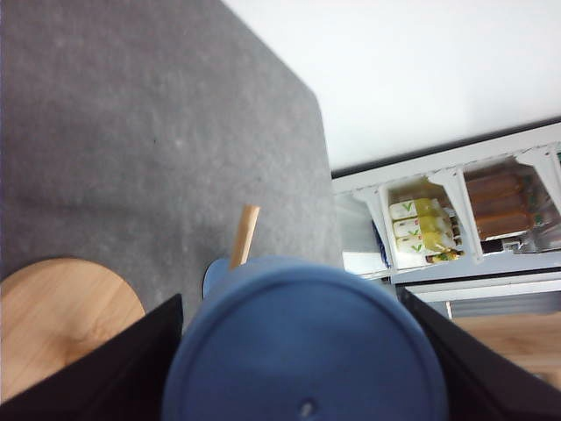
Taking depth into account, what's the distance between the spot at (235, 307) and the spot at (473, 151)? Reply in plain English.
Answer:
Somewhere around 163.9 cm.
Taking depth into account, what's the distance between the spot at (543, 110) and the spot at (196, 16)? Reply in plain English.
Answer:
Somewhere around 125.7 cm.
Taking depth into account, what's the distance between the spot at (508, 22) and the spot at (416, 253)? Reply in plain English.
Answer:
Somewhere around 104.7 cm.
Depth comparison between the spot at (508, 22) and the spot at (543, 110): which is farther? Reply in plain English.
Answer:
That would be the spot at (543, 110).
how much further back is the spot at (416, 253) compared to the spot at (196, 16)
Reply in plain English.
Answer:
I'd say 113.4 cm.
